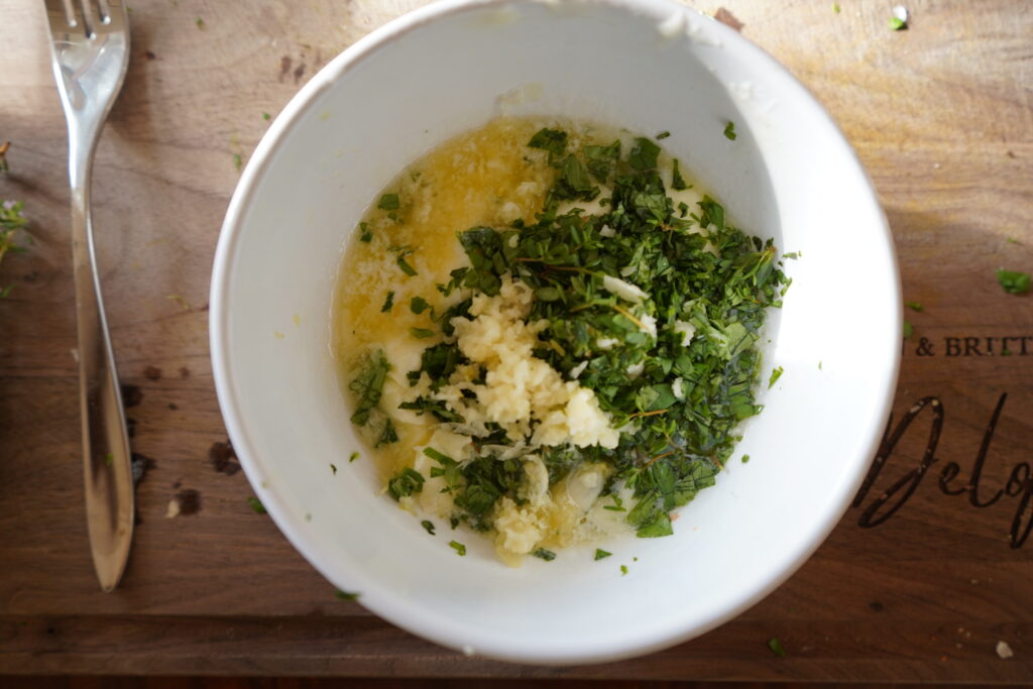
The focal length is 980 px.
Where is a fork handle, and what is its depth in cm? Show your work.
Position in the image: (99, 391)
Opposite edges: (72, 131), (115, 584)
Size in the image = sqrt((115 - 72)^2 + (584 - 131)^2) = 455 px
Actual size ≈ 13.7 cm
Depth = focal length * actual size / size in the image = 980 * 13.7 / 455 = 29.5 cm
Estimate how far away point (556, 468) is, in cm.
28.9
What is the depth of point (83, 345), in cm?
29.5
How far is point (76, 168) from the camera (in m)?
0.295
